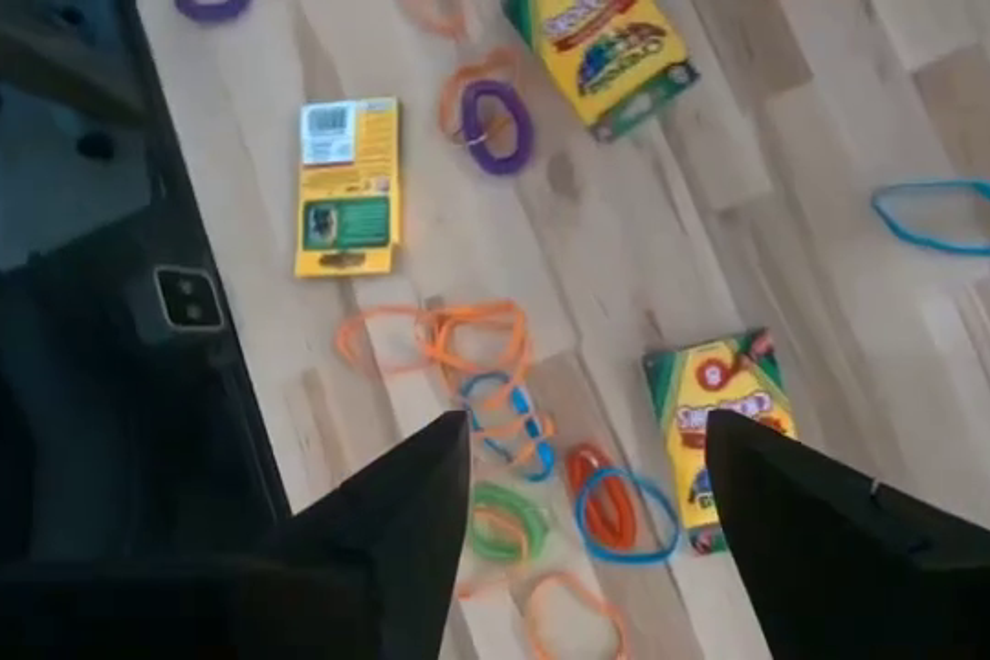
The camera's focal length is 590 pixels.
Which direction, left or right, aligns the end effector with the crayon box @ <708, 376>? Right.
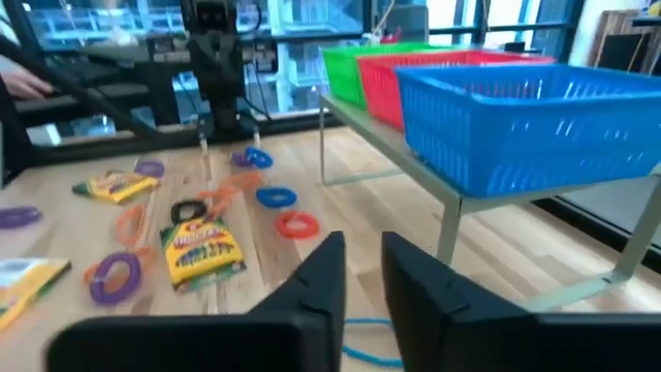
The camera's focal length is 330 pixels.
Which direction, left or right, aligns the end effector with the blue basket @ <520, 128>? Right.
